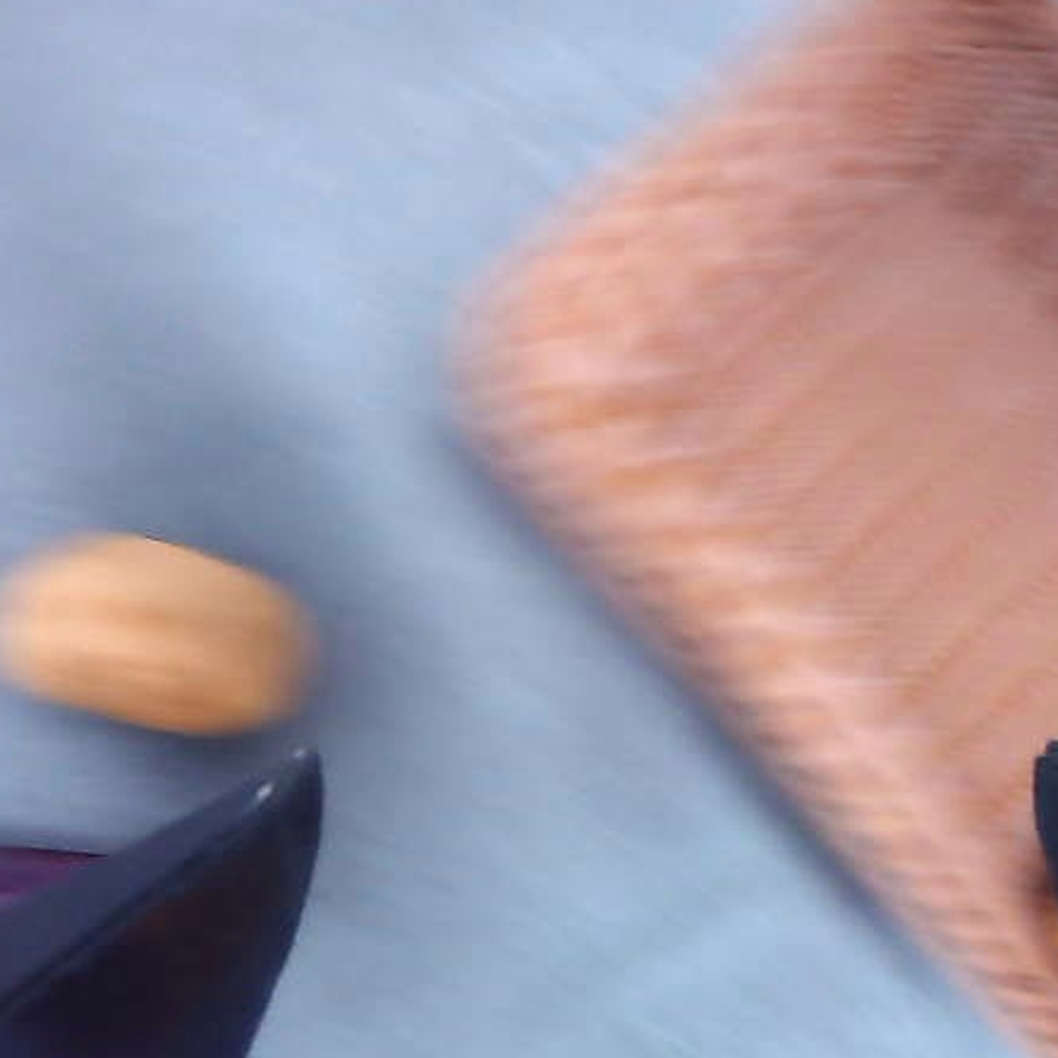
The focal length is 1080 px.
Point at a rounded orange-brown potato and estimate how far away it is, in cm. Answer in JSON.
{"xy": [132, 628], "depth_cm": 34.3}
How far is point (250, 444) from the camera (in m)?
0.443
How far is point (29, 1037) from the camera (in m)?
0.068
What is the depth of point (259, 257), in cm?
49.0
